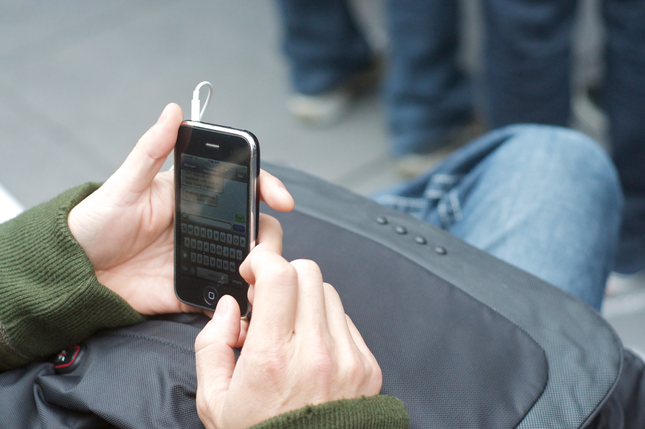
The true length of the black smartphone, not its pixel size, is 4.4in.
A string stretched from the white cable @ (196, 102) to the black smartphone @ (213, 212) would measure 2.7in.
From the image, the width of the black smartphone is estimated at 2.0in.
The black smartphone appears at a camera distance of 20.1in.
